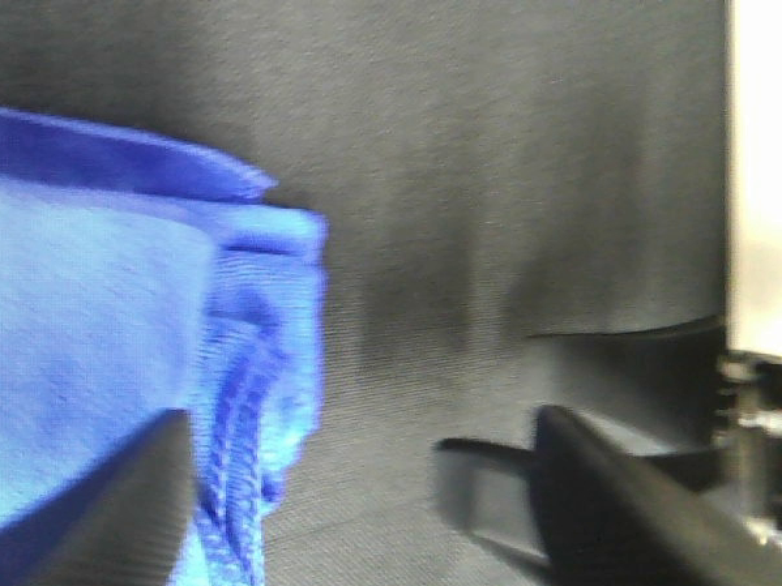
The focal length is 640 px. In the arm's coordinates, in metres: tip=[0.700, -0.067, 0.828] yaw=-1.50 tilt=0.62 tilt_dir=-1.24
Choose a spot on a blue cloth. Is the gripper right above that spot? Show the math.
Blue cloth: pixel (127, 283)
Where the gripper would land: (185, 336)
Error right in the image ≈ -0.015 m
Error up in the image ≈ 0.018 m
Image right, in the arm's axes = (cos(yaw), sin(yaw)) = (cos(-1.50), sin(-1.50)) = (0.071, -0.997)
Image up, in the arm's axes = (-sin(yaw), cos(yaw)) = (0.997, 0.071)
Move = error right × image right + error up × image up = -0.015 × (0.071, -0.997) + 0.018 × (0.997, 0.071) = (0.017, 0.016) m
New position = tip + move = (0.700, -0.067) + (0.017, 0.016) = (0.717, -0.051) m
Distance to move = √(0.017² + 0.016²) = 0.023 m
Lined up (within 0.02 m)? 0.023 ≥ 0.02, so no
